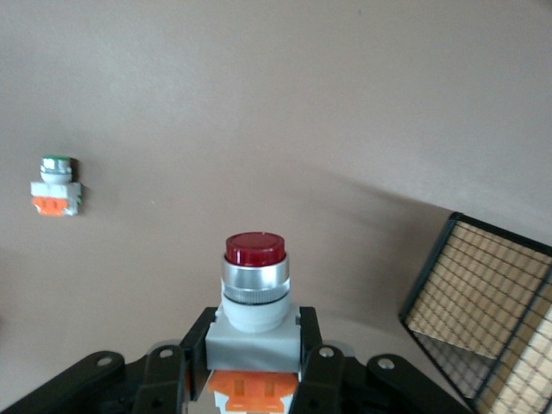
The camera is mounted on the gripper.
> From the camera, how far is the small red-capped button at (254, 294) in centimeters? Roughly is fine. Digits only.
13
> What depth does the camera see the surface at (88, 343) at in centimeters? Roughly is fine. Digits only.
42
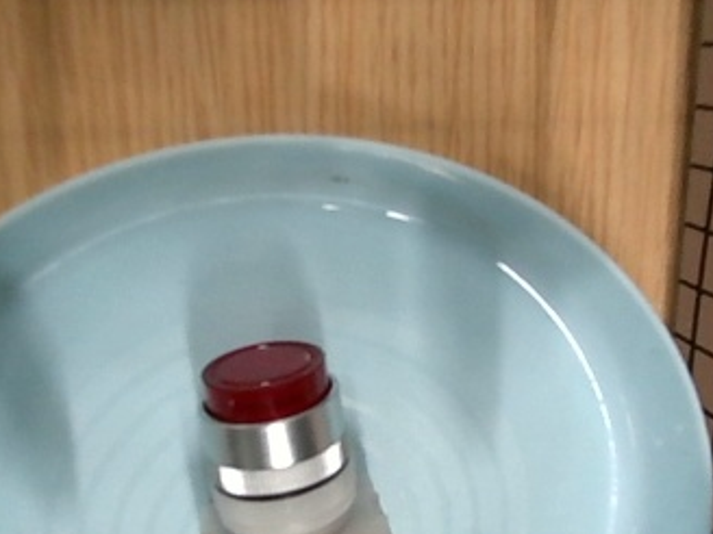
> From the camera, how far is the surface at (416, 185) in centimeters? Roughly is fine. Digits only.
16
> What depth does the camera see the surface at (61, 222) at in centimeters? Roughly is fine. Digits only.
15
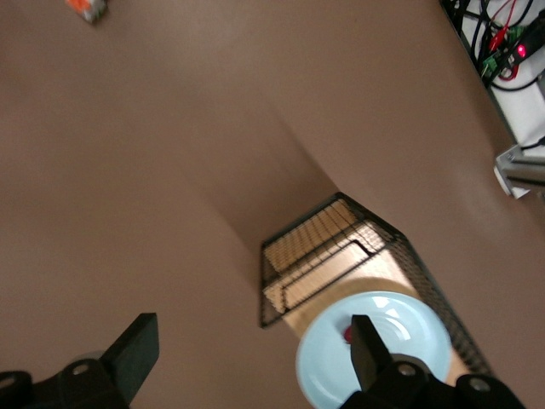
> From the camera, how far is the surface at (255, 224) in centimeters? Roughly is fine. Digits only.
54
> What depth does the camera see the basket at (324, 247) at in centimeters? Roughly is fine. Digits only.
39
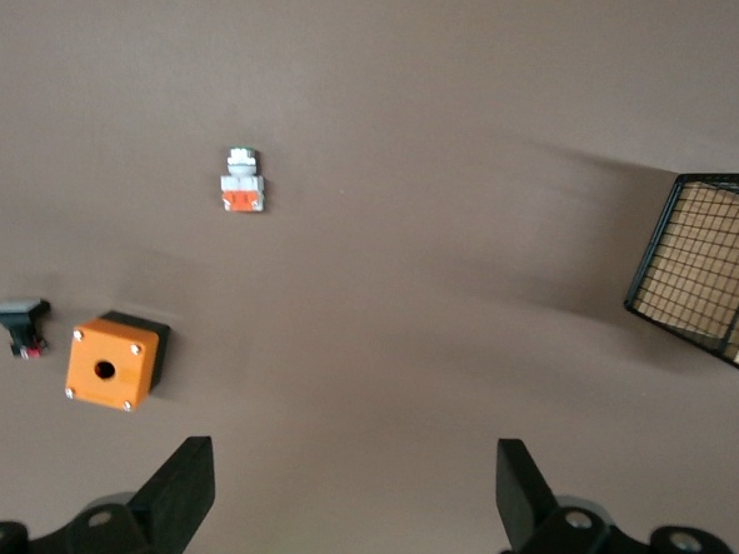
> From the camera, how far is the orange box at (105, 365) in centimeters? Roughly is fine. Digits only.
51
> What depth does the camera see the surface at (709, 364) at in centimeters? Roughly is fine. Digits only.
56
